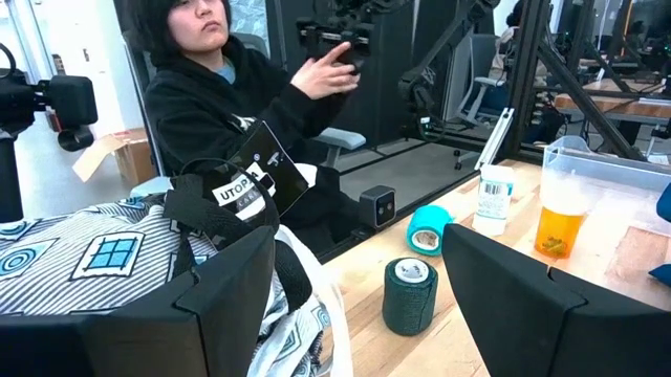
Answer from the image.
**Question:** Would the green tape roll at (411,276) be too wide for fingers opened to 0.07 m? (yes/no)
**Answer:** No.

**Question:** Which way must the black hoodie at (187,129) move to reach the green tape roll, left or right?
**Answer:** Right.

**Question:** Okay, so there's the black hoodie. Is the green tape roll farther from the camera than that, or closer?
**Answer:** Closer.

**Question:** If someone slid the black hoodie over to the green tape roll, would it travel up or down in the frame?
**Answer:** Down.

